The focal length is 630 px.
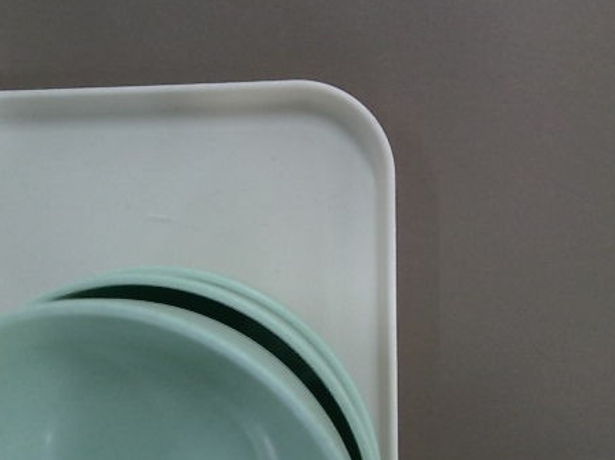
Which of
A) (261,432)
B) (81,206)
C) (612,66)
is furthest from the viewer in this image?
(81,206)

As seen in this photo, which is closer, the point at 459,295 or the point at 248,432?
the point at 248,432

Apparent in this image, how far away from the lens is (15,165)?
246 mm

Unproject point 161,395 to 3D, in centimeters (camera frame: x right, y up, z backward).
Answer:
(-4.6, -5.2, -19.8)

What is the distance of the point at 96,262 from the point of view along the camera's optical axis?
0.25 m

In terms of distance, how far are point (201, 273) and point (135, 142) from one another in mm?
56

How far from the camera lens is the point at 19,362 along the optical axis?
0.19 meters

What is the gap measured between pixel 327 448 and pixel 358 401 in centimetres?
4.8

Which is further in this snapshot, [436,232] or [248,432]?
[436,232]

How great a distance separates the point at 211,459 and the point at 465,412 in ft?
0.33

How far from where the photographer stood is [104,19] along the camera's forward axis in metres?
0.24

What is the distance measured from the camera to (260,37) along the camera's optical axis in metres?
0.23

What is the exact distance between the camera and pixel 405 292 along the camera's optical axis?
238 millimetres

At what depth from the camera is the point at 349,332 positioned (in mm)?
238

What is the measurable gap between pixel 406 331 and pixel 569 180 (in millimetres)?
81

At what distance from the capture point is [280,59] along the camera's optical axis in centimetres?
23.4

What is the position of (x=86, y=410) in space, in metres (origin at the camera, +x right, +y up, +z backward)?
(-0.069, -0.056, -0.197)

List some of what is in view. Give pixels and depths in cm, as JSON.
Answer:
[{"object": "top bowl", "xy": [84, 440], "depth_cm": 19.8}]
